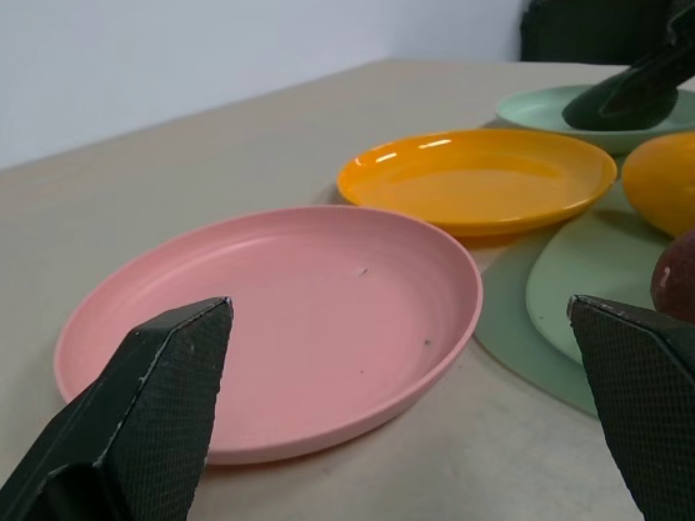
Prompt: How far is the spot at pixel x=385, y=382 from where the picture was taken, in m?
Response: Approx. 0.200 m

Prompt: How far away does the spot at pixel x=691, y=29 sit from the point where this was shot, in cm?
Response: Approx. 32.8 cm

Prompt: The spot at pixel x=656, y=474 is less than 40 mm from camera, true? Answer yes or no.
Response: No

